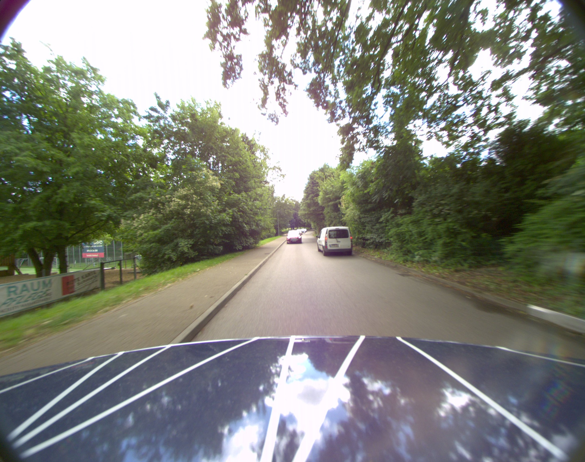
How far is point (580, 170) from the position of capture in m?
5.95

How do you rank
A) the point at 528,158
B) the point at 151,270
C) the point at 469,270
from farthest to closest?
1. the point at 151,270
2. the point at 528,158
3. the point at 469,270

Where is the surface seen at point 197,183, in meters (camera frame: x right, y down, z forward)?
(-4.80, -2.50, 10.30)

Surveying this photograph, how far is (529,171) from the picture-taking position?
612cm

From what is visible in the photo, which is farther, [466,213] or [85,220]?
[85,220]

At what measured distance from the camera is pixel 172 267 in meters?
10.3

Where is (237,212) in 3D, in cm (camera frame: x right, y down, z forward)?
(-350, -129, 1293)

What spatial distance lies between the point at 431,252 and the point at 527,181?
3.91m

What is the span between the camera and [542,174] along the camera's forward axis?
231 inches

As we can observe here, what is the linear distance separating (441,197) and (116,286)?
66.9ft

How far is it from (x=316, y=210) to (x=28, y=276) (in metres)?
29.5

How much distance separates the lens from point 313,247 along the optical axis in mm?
19384

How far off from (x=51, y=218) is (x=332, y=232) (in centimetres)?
1555

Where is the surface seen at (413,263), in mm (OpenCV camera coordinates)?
(4572, 1151, 7840)

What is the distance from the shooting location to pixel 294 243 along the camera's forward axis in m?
25.8

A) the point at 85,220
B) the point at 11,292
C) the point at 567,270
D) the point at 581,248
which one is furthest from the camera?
the point at 85,220

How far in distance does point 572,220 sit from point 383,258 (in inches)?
279

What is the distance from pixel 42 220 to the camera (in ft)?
33.5

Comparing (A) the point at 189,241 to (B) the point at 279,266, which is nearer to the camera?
(B) the point at 279,266

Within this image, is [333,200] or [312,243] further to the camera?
[312,243]

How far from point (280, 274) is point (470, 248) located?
613 cm

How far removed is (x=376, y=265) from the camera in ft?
30.3

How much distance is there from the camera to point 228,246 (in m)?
16.3
